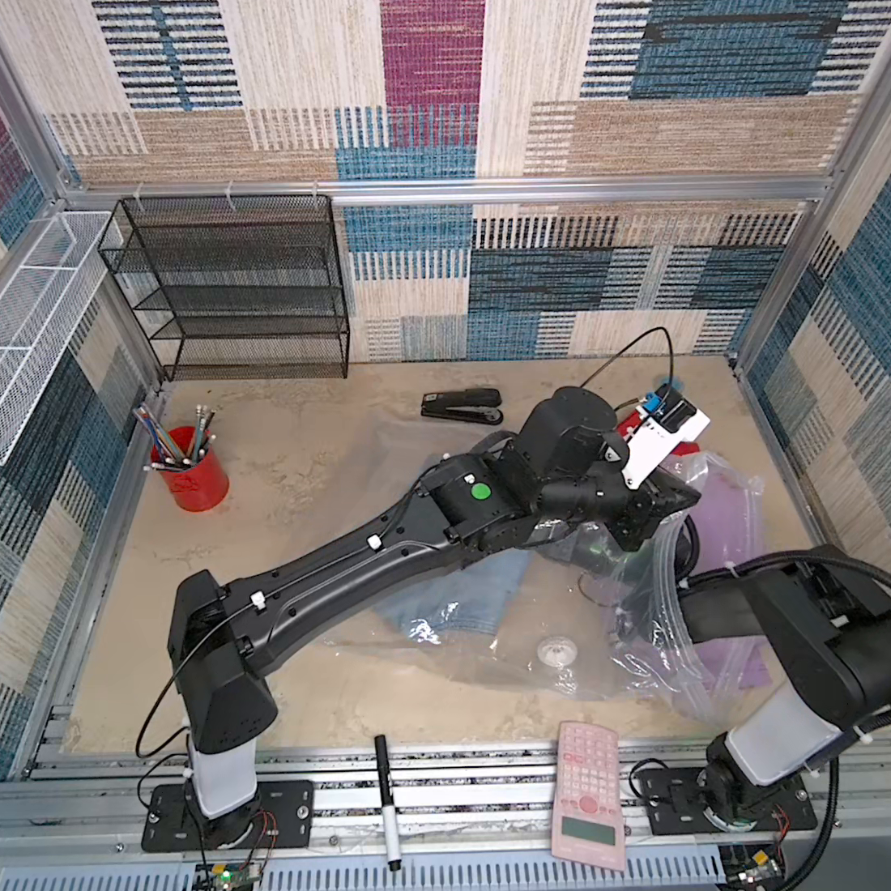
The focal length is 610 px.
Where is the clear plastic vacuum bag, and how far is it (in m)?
(577, 607), 0.797 m
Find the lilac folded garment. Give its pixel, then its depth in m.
(732, 523), 0.773 m
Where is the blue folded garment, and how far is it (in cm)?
(472, 598), 81.0 cm
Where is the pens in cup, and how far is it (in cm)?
(172, 461), 89.2 cm
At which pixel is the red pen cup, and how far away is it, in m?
(201, 485), 0.983 m
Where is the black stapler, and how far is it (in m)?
(443, 405), 1.127 m
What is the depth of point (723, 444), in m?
1.114
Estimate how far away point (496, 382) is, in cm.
120.1
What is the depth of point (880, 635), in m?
0.483
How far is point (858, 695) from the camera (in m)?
0.456
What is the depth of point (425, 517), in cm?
49.1
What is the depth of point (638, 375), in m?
1.219
